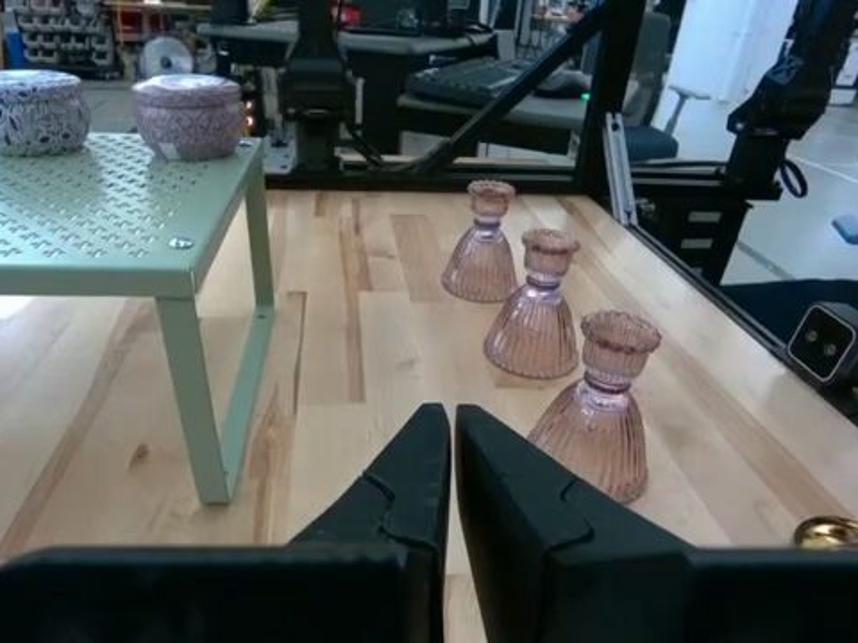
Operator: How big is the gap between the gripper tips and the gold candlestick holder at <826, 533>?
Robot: 276 millimetres away.
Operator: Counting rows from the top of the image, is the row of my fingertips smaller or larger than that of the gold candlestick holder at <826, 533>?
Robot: The row number is smaller for the fingertips.
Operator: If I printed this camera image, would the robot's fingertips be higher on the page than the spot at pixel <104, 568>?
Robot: Yes.
